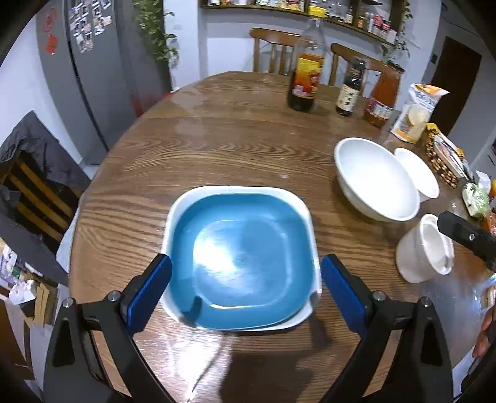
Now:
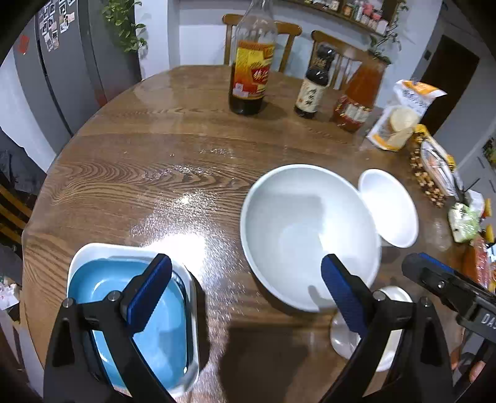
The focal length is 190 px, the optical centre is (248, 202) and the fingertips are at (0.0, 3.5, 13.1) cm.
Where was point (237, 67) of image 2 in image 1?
[298, 72]
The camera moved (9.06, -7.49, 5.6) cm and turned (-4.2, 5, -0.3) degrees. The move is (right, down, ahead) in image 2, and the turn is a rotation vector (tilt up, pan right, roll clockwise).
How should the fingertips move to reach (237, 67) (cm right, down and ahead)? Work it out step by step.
Match in image 1: (298, 72)
Lens distortion: too large to triangulate
Depth ≈ 23.5 cm
Right of the camera ≈ -1.7 cm
Down from the camera ≈ -20.4 cm
From the fingertips = (right, down, depth) - fingertips = (-1.7, -20.4, 23.5) - (0.0, 3.5, 13.1) = (-1.7, -23.9, 10.4) cm
If I closed now, would that point be between the fingertips? no
